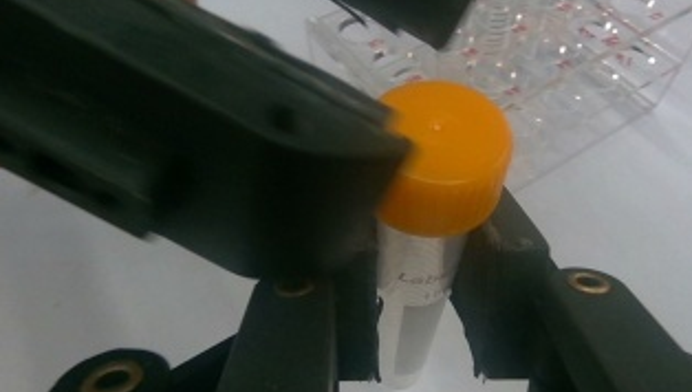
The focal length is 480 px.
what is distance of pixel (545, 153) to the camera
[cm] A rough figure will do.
23 cm, roughly.
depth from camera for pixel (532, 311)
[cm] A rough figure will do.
About 8 cm from the camera.
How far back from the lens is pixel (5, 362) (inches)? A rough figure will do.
Looks like 8 in.
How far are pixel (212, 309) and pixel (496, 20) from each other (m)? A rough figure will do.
That's roughly 0.16 m.
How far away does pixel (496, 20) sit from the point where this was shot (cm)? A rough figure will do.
Its depth is about 19 cm.
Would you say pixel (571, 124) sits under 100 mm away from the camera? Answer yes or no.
no
